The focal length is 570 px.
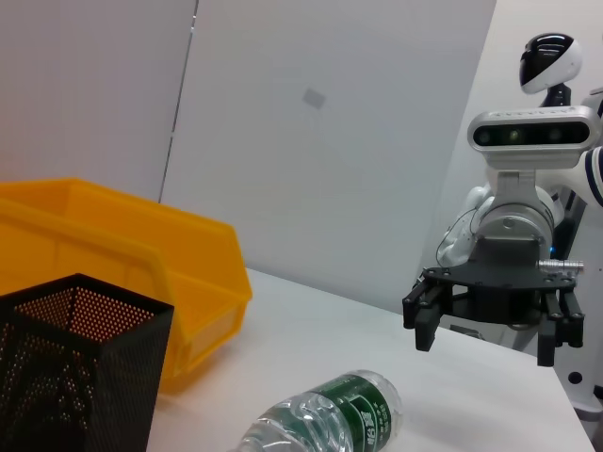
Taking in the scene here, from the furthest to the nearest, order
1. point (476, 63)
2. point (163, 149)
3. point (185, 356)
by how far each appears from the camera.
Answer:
point (163, 149), point (476, 63), point (185, 356)

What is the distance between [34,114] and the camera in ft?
1.88

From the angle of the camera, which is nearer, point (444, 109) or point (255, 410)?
point (255, 410)

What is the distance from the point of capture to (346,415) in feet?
1.25

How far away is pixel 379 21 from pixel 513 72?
1.68 metres

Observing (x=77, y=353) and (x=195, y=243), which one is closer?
(x=77, y=353)

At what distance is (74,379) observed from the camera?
29.1 cm

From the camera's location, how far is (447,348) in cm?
71.7

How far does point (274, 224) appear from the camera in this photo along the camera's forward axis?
2.756 feet

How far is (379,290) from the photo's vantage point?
826 mm

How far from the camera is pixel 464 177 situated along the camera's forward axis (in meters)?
2.32

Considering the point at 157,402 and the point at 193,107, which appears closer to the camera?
the point at 157,402

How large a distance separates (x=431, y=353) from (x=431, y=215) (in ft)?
0.66

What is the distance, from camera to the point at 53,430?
0.987 feet

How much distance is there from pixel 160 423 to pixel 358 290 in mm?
454

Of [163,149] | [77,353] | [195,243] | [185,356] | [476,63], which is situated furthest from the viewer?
[163,149]

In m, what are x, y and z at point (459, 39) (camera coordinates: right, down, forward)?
(0.212, -0.246, 0.749)

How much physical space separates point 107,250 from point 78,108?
273 mm

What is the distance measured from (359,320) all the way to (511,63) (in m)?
1.83

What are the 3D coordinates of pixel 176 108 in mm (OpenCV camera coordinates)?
(-173, -174, 838)

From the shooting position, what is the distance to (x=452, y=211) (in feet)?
7.72

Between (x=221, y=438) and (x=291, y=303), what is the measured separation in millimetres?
329

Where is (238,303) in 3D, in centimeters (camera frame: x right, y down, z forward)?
(-5.1, 6.9, 52.1)
